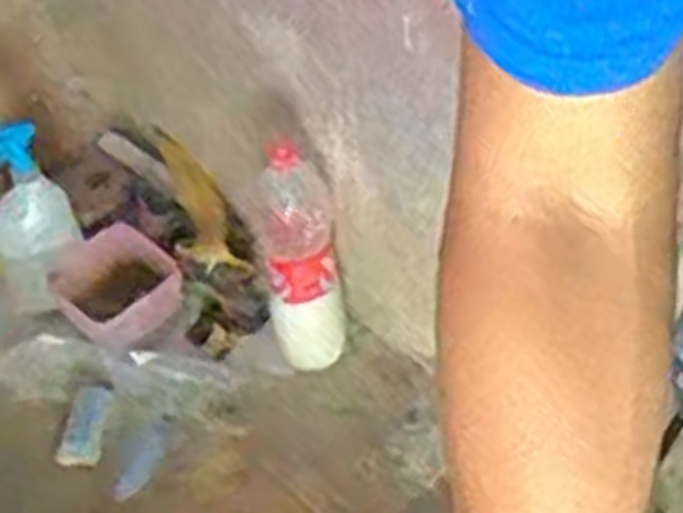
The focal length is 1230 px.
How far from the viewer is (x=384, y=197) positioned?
4.478 ft

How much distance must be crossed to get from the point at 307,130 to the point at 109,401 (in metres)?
0.395

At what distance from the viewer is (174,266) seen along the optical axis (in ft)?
4.971

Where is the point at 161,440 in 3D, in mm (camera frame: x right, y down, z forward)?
(-203, 209, 1414)

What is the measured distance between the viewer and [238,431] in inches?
55.51

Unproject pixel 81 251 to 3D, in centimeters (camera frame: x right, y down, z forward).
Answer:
(-30.9, -0.5, 151.3)

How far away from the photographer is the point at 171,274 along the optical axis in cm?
150.5

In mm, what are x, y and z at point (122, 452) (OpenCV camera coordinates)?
(-247, 222, 1421)

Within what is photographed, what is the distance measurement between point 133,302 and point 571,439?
1.077 m

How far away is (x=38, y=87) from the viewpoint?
1.389 meters

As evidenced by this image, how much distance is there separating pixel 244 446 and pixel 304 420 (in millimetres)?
80

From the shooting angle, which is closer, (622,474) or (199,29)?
(622,474)

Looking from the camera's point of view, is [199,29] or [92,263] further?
[92,263]

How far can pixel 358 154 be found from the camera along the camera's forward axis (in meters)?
1.321

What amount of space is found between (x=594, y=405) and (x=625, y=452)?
23 millimetres

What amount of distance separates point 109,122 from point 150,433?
1.344 ft

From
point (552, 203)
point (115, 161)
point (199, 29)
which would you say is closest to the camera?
point (552, 203)

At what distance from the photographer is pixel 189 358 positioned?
143.7 centimetres

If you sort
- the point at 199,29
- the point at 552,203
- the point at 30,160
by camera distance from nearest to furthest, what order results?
1. the point at 552,203
2. the point at 199,29
3. the point at 30,160

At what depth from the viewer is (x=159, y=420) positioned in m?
1.404

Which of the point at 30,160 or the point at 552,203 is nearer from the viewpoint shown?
the point at 552,203

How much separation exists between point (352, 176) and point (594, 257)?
0.912m

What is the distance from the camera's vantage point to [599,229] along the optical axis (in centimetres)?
41.3
